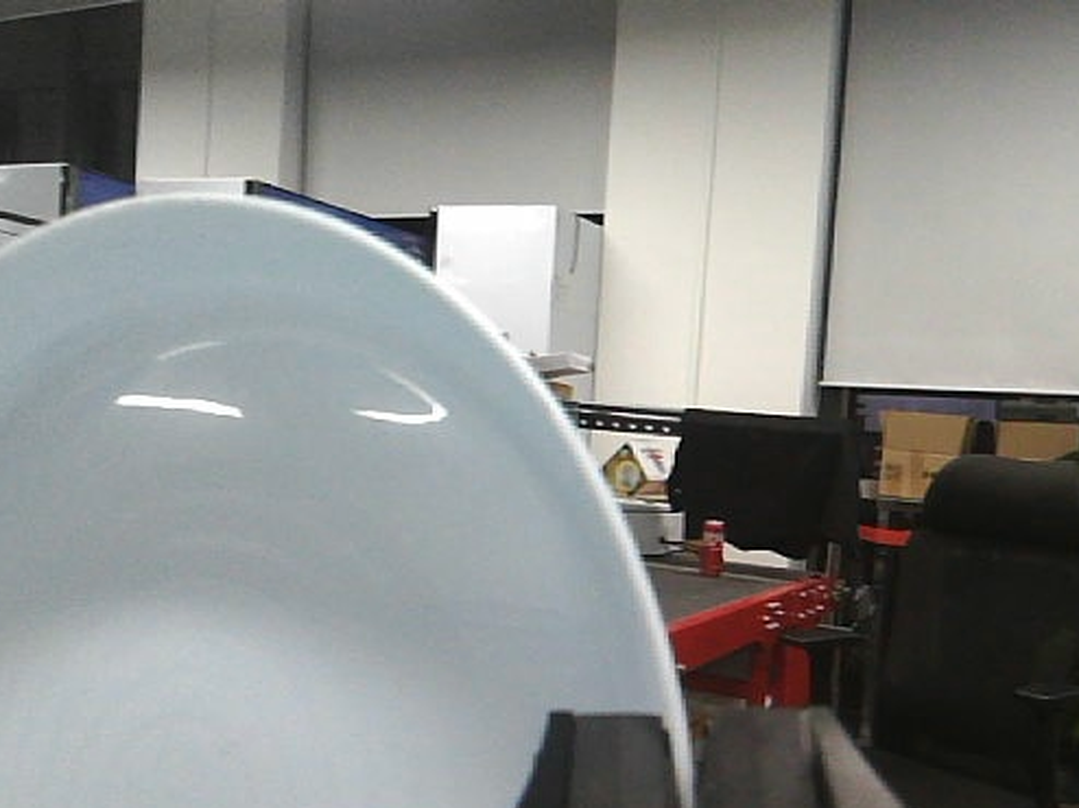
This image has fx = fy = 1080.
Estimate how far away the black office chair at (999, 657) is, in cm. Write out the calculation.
True size ≈ 40.2 cm
Opposite edges: (878, 638), (1072, 670)
Size in the image = √((1072 - 878)² + (670 - 638)²) = 197 px
Depth = focal length × true size / size in the image = 1080 × 40.2 / 197 = 220.4 cm
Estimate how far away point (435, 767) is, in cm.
15.9
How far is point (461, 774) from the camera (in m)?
0.16
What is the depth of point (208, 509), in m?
0.17
